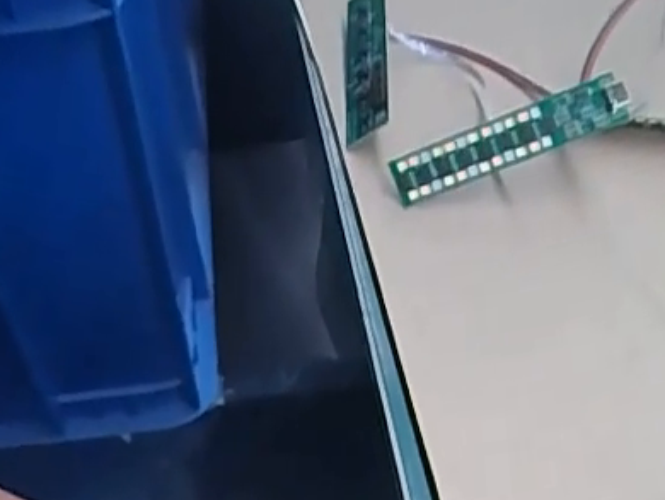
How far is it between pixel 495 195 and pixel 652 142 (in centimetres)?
7.0

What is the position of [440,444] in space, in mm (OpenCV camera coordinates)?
(31, 56, 274)

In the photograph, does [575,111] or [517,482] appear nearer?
[517,482]

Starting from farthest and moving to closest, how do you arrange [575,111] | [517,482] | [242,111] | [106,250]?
1. [242,111]
2. [106,250]
3. [575,111]
4. [517,482]

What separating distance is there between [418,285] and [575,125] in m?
0.08

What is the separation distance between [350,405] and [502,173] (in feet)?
0.67

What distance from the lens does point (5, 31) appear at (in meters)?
0.29

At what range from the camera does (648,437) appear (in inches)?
10.93

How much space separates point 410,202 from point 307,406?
0.20 m

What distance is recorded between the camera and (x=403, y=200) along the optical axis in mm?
335

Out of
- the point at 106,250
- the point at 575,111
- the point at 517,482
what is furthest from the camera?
the point at 106,250

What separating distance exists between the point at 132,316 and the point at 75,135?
11.4 centimetres

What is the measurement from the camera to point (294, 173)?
0.87 metres

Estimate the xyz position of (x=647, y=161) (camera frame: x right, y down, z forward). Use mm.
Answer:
(117, -33, 352)

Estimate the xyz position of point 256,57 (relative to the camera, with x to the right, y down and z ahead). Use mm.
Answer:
(-58, -147, 726)

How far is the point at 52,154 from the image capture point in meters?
0.34

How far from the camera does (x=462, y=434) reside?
0.28 m

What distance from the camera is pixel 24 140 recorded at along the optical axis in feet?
1.09

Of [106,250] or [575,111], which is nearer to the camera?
[575,111]

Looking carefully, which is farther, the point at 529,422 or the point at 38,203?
the point at 38,203

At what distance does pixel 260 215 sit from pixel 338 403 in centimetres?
35.9

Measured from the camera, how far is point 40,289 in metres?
0.39

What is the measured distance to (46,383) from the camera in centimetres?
43.2
